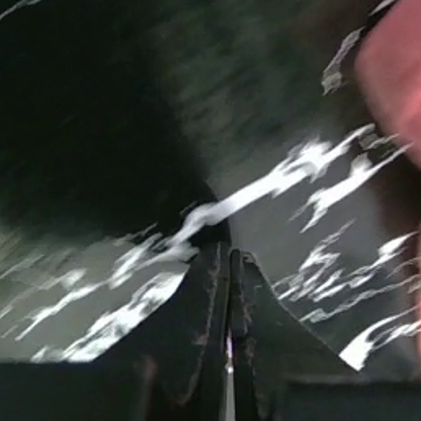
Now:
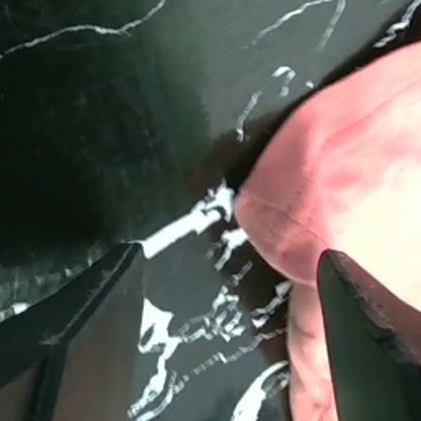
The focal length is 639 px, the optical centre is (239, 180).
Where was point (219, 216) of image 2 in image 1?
[305, 176]
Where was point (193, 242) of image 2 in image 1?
[273, 204]
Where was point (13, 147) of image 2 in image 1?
[36, 117]
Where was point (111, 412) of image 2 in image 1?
on the gripper
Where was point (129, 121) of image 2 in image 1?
[180, 78]
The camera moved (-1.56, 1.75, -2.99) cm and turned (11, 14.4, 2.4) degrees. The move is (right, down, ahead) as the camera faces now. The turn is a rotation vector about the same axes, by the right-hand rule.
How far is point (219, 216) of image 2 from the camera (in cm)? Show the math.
In image 1: (305, 176)
Lens distortion: small
Without the rotation = (305, 176) rotated by (-11, -14.4, -2.4) degrees = (145, 302)
Parallax in y = 302 − 216 = 86 px
Pixels from centre = 302 − 180 = 122 px
Depth = (focal length × move down − pixels from centre × move ahead) / parallax = (639 × 1.75 − 122 × (-2.99)) / 86 = (1118.25 − (-364.78)) / 86 = 1483.03 / 86 = 17.2 cm
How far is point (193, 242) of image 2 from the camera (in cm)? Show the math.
In image 1: (273, 204)
Lens distortion: small
Without the rotation = (273, 204) rotated by (-11, -14.4, -2.4) degrees = (113, 334)
Parallax in y = 334 − 242 = 92 px
Pixels from centre = 334 − 180 = 154 px
Depth = (focal length × move down − pixels from centre × move ahead) / parallax = (639 × 1.75 − 154 × (-2.99)) / 92 = (1118.25 − (-460.46)) / 92 = 1578.71 / 92 = 17.2 cm
